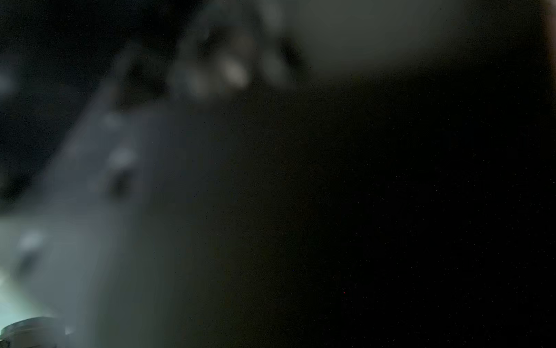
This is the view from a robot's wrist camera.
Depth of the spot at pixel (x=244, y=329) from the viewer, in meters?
around 0.038 meters

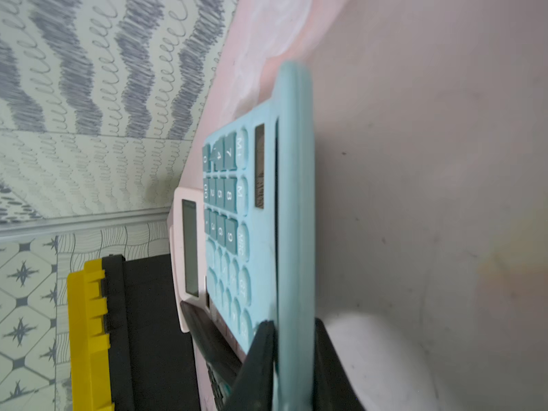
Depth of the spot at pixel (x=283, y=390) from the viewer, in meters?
around 0.071 meters

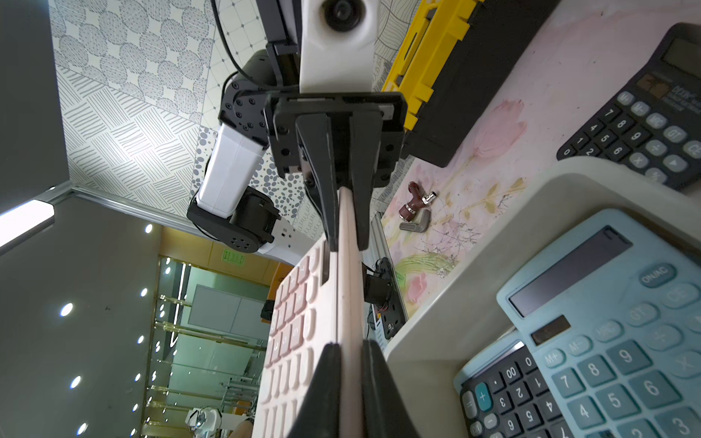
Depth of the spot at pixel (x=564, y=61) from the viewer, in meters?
around 0.369 meters

